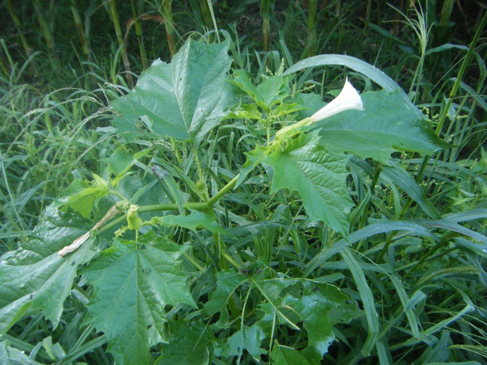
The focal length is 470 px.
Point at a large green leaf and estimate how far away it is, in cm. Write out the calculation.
Position in the image: (379, 129)
Edges: (315, 127), (449, 144)
Apparent span = √((449 - 315)² + (144 - 127)²) = 135 px
True span ≈ 12.6 cm
Depth = focal length × true span / apparent span = 470 × 12.6 / 135 = 43.9 cm
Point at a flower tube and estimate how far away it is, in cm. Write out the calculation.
Position in the image: (331, 108)
Edges: (276, 137), (358, 94)
Apparent span = √((358 - 276)² + (137 - 94)²) = 93 px
True span ≈ 8.1 cm
Depth = focal length × true span / apparent span = 470 × 8.1 / 93 = 40.9 cm
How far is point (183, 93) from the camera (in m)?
0.489
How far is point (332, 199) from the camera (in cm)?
37.3
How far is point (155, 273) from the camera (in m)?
0.394
